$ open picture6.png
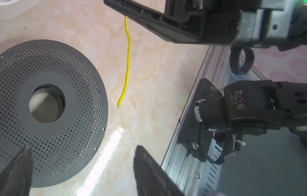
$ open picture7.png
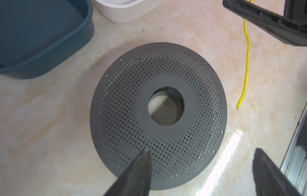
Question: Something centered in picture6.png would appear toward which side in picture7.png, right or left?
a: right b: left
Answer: a

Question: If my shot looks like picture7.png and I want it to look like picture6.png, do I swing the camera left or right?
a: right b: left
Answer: a

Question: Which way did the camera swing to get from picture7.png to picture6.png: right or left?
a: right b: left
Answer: a

